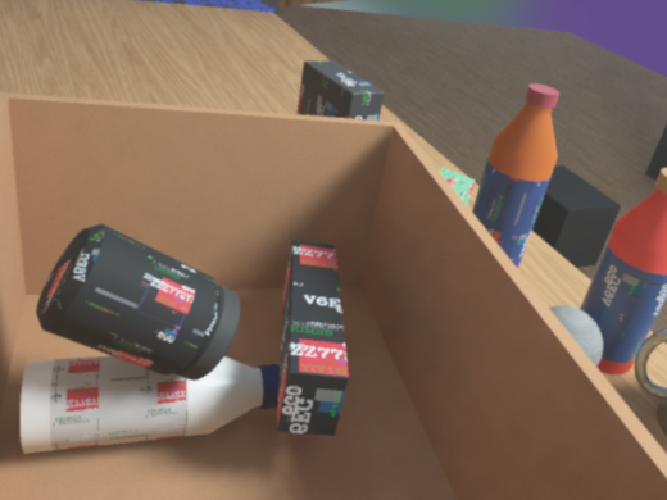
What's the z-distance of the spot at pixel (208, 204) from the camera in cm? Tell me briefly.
Approximately 55cm.
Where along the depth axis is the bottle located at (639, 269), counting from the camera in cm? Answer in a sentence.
It's about 53cm away.
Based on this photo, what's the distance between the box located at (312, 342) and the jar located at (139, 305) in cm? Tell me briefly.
Around 11cm, point to point.
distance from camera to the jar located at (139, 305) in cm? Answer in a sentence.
I'd estimate 37cm.
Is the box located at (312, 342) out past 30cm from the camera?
yes
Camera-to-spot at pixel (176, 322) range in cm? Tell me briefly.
Depth: 38cm.
